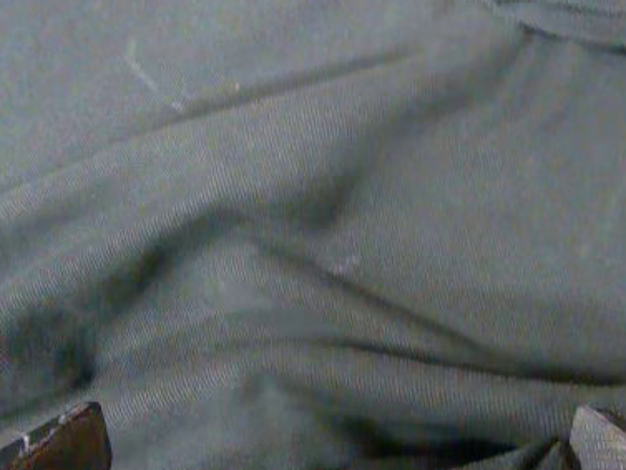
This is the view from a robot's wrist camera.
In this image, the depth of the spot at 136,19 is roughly 0.173 m.
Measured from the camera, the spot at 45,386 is 0.153 m away.
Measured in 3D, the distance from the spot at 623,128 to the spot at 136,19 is 0.147 m.
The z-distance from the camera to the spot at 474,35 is 0.148 m.
